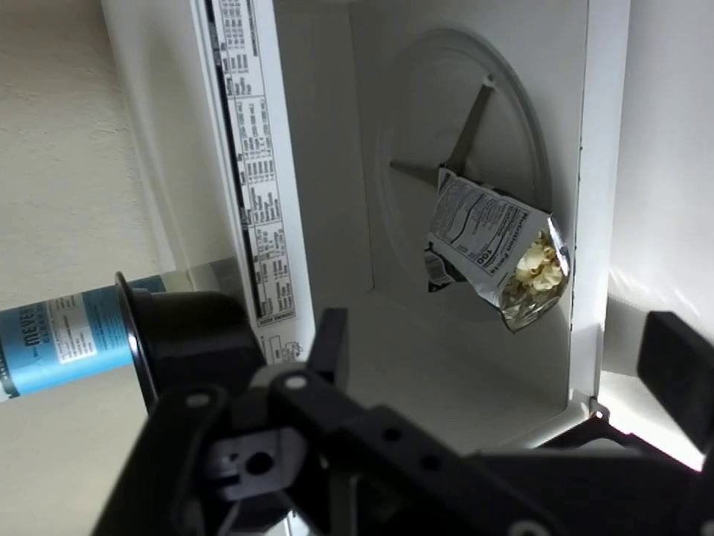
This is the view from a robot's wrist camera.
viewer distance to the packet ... 0.426 m.
